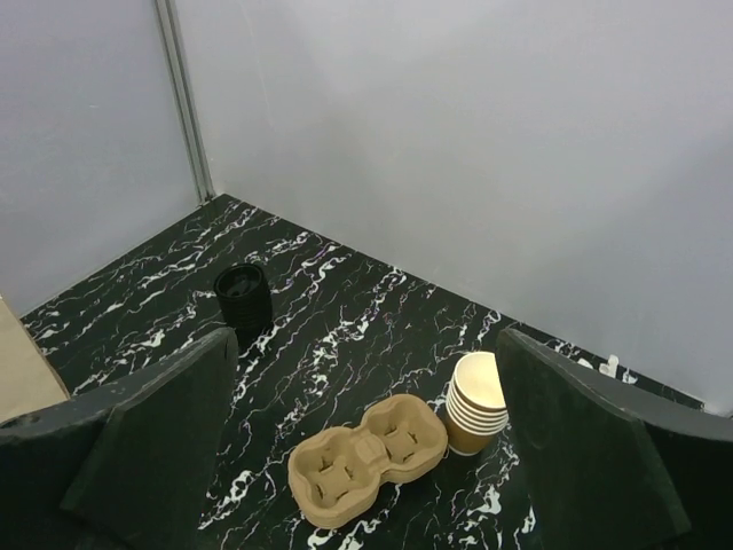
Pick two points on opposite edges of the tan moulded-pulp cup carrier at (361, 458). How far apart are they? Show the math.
Actual span ≈ 21.7 cm
Opposite edges: (296, 500), (434, 413)
Span in the image = √((434 − 296)² + (500 − 413)²) = 163 px
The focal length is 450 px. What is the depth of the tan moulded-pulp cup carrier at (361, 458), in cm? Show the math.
Depth = focal length × actual span / span in the image = 450 × 21.7 / 163 = 59.9 cm
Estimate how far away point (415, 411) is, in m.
0.647
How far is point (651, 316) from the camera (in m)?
0.723
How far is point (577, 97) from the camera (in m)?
0.595
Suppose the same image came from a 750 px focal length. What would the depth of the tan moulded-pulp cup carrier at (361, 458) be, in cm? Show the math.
Depth = focal length × actual span / span in the image = 750 × 21.7 / 163 = 99.8 cm
